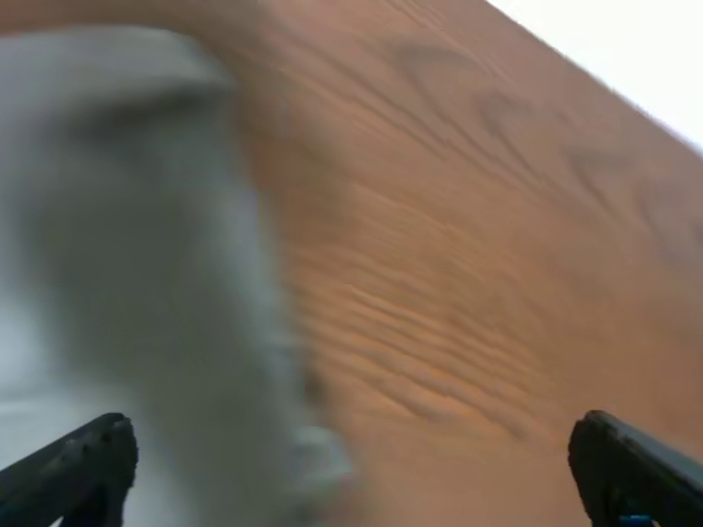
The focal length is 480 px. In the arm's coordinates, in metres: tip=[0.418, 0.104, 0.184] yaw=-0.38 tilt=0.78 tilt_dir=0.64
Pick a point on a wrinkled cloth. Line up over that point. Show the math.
Wrinkled cloth: pixel (80, 296)
Spot straight below the gripper: (210, 391)
Offset right in the image ~ -0.055 m
Offset up in the image ~ 0.037 m
Image right, in the arm's axes = (cos(yaw), sin(yaw)) = (cos(-0.38), sin(-0.38)) = (0.929, -0.371)
Image up, in the arm's axes = (-sin(yaw), cos(yaw)) = (0.371, 0.929)
Move = offset right * image right + offset up * image up = -0.055 * (0.929, -0.371) + 0.037 * (0.371, 0.929) = (-0.037, 0.055) m
New position = tip + move = (0.418, 0.104) + (-0.037, 0.055) = (0.381, 0.159) m
Length of the move = sqrt((-0.037)**2 + 0.055**2) = 0.066 m
Already lined up (within 0.02 m)? 0.066 >= 0.02, so no
